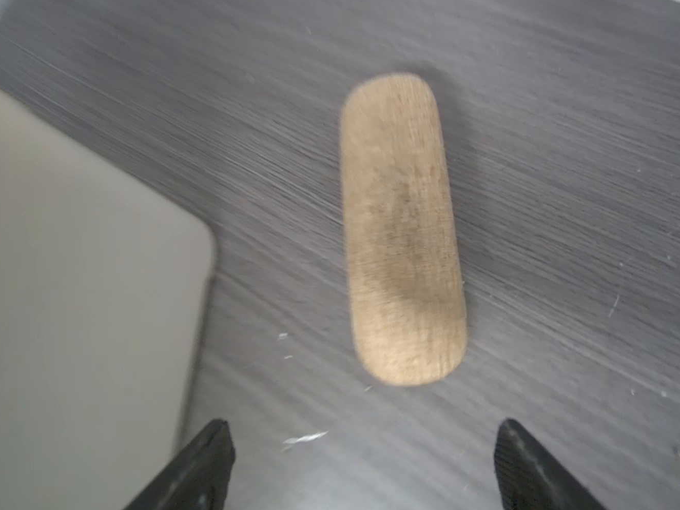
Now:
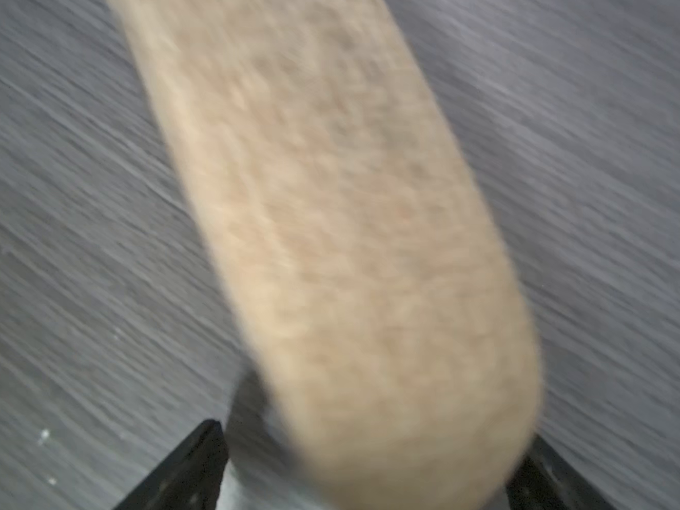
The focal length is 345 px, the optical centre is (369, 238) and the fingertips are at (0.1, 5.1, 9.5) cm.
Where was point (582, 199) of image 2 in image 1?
[542, 201]
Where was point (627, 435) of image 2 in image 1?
[577, 316]
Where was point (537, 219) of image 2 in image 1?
[519, 213]
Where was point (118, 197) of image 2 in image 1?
[309, 220]
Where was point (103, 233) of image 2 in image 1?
[304, 238]
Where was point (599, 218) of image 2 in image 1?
[552, 209]
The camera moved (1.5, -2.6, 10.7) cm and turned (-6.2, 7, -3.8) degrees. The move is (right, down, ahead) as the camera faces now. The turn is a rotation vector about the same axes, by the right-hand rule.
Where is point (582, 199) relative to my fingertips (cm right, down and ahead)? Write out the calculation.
Match in image 1: (542, 201)
Lens distortion: small
Corrected for the turn = (542, 201) rotated by (6.2, -7, 3.8) degrees = (497, 175)
Disparity in x = 497 - 582 = -85 px
Pixels from centre = 497 - 369 = 128 px
Depth = (focal length * move right - pixels from centre * move ahead) / disparity = (345 * 1.5 - 128 * 10.7) / (-85) = (517.5 - 1369.6) / (-85) = -852.1 / (-85) = 10.0 cm
Right of the camera = (x - centre x) * depth / focal length = (582 - 369) * 10.0 / 345 = 6.2 cm
Down from the camera = (y - centre y) * depth / focal length = (199 - 238) * 10.0 / 345 = -1.1 cm
Offset = (right, down, depth) - fingertips = (6.2, -1.1, 10.0) - (0.1, 5.1, 9.5) = (6.1, -6.2, 0.5) cm
If I closed now, would that point be between the fingertips? no
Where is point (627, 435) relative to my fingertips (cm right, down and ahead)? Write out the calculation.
Match in image 1: (577, 316)
Lens distortion: small
Corrected for the turn = (577, 316) rotated by (6.2, -7, 3.8) degrees = (516, 285)
Disparity in y = 285 - 435 = -150 px
Pixels from centre = 285 - 238 = 47 px
Depth = (focal length * move down - pixels from centre * move ahead) / disparity = (345 * (-2.6) - 47 * 10.7) / (-150) = (-897 - 502.9) / (-150) = -1399.9 / (-150) = 9.3 cm
Right of the camera ≈ 7.0 cm
Down from the camera ≈ 5.0 cm
Offset = (right, down, depth) - fingertips = (7.0, 5.0, 9.3) - (0.1, 5.1, 9.5) = (6.9, -0.1, -0.2) cm
If I closed now, would that point be between the fingertips? no
